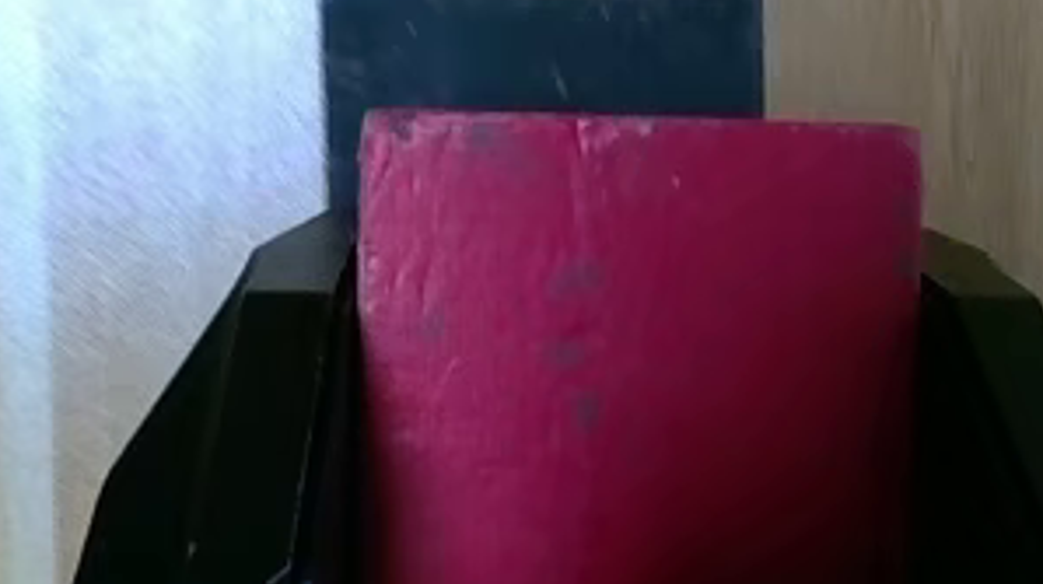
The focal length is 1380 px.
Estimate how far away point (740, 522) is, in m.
0.104
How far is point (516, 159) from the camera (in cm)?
10.4
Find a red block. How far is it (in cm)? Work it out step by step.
Pixel: (635, 326)
Edges: (367, 388), (906, 399)
Size in pixels = sqrt((906 - 367)^2 + (399 - 388)^2) = 539 px
Physical size: about 4.1 cm
Distance from the camera = focal length * physical size / size in pixels = 1380 * 4.1 / 539 = 10.5 cm
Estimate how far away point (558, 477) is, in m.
0.103
